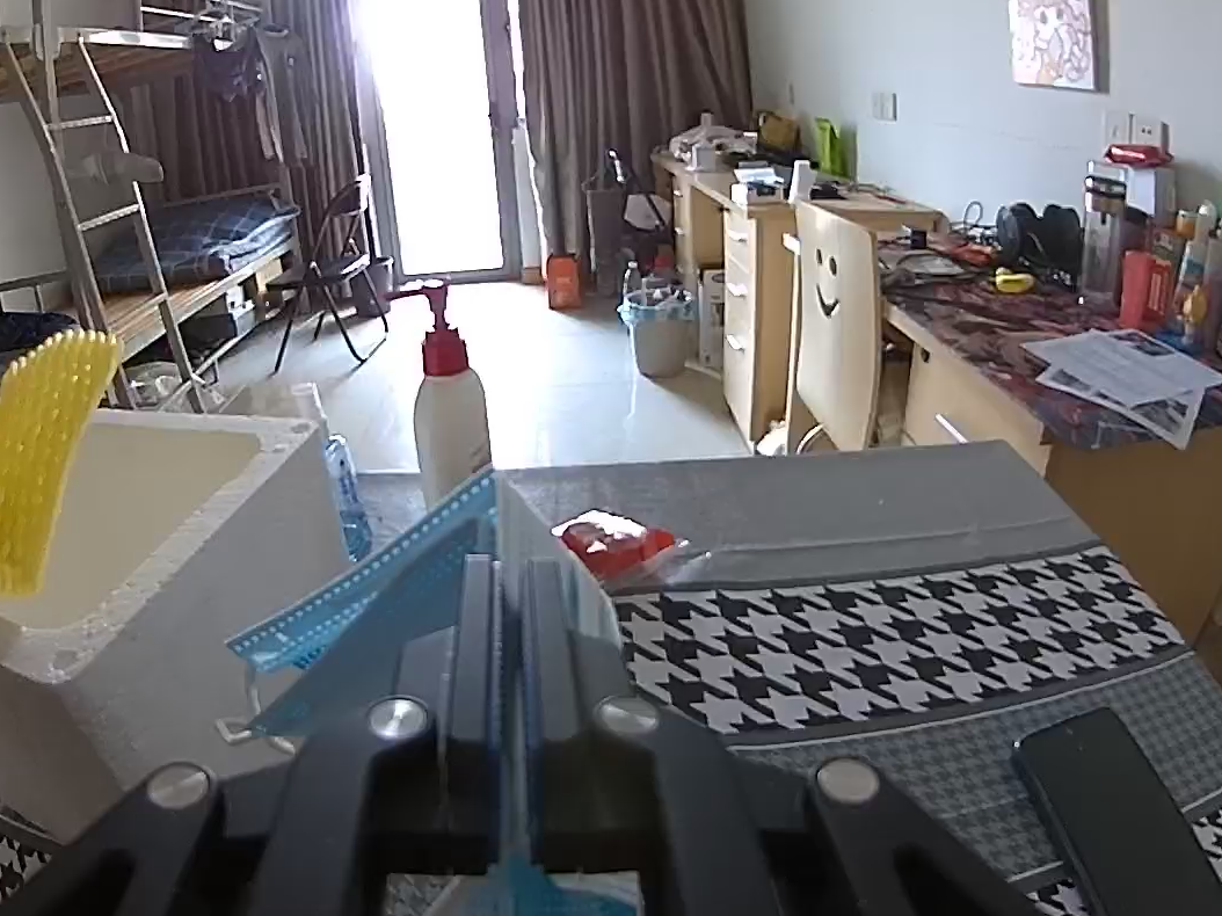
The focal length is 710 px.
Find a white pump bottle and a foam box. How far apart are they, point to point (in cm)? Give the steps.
White pump bottle: pixel (452, 405), depth ≈ 39.3 cm
Foam box: pixel (158, 626), depth ≈ 20.4 cm
Offset across the image ≈ 10.9 cm
Depth offset = 39.3 − 20.4 = 18.9 cm
Distance = √(offset across the image² + depth offset²) = √(10.9² + 18.9²) = 21.8 cm
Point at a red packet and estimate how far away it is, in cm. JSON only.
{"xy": [613, 538], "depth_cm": 44.2}
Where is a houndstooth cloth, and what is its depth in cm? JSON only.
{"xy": [892, 651], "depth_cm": 34.6}
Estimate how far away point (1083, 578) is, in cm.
35.9
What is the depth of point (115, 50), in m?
2.022
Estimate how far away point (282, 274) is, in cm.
350.9
